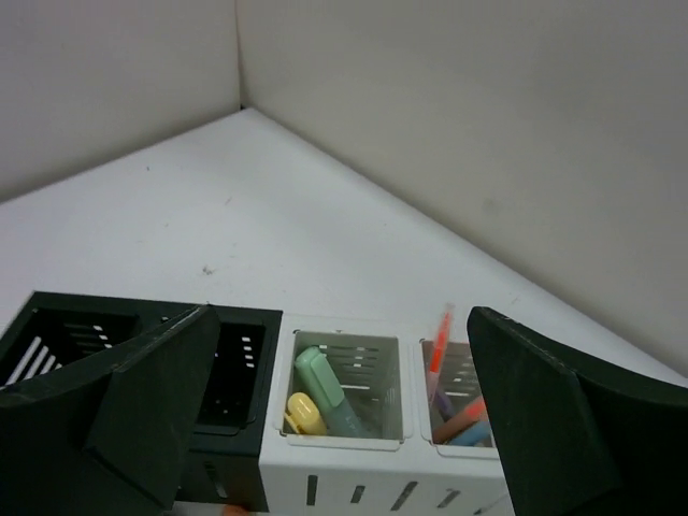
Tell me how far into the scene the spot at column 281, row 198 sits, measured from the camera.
0.606 meters
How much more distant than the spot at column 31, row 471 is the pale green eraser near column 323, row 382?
0.237 meters
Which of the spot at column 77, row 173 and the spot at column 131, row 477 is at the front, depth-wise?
the spot at column 131, row 477
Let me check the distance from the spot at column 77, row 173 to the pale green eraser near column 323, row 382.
0.555 meters
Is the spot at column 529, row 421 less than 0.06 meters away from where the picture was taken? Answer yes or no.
no
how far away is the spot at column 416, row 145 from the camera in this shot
0.560 meters
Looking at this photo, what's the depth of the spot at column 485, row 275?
0.530 meters
